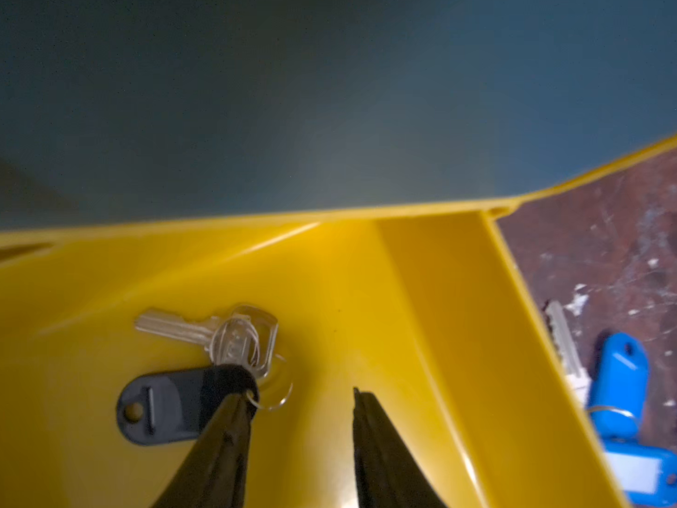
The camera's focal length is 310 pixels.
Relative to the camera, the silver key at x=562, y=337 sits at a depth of 14.3 cm.
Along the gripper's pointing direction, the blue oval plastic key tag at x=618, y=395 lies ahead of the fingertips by 2.8 cm.
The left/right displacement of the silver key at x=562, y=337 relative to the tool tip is 12.1 cm right.
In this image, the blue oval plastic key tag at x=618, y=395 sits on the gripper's right.
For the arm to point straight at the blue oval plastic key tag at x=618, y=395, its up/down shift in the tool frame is 3.2 cm down.
